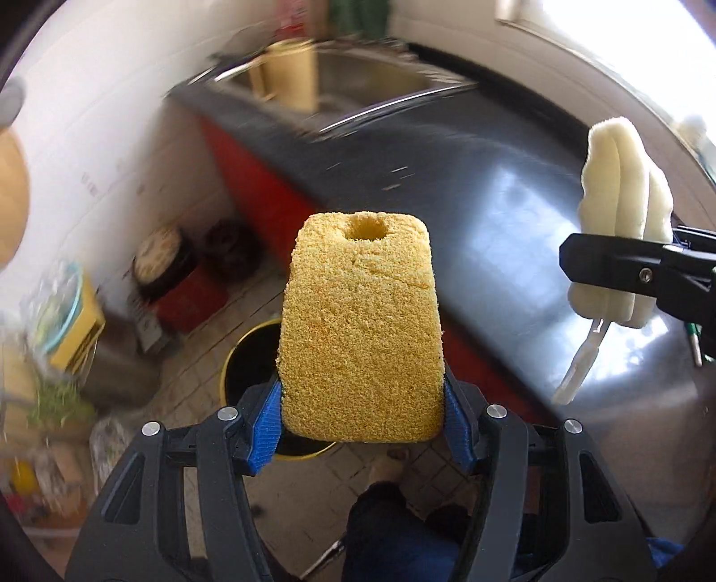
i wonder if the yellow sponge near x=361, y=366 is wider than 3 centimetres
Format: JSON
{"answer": true}
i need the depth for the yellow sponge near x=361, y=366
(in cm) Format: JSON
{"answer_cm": 10.0}
